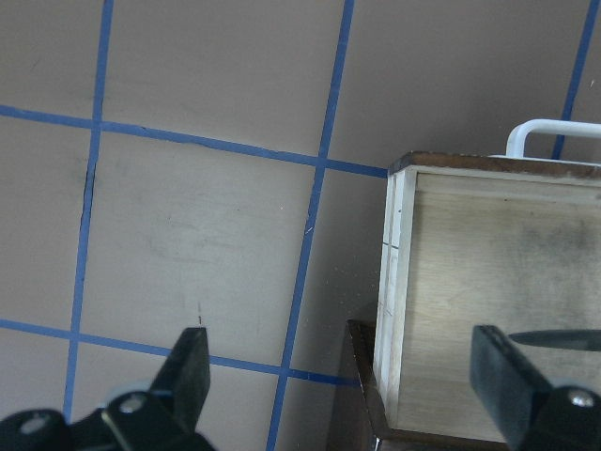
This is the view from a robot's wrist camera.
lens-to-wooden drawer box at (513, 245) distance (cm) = 35.2
